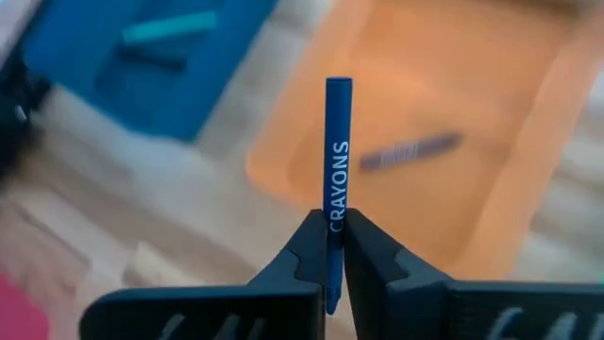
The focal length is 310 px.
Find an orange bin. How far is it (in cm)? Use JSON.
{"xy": [475, 67], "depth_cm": 27.1}
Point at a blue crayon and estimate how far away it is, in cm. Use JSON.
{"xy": [338, 95], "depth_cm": 9.0}
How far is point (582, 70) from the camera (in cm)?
25.2
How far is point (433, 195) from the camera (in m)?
0.260
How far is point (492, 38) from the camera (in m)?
0.272
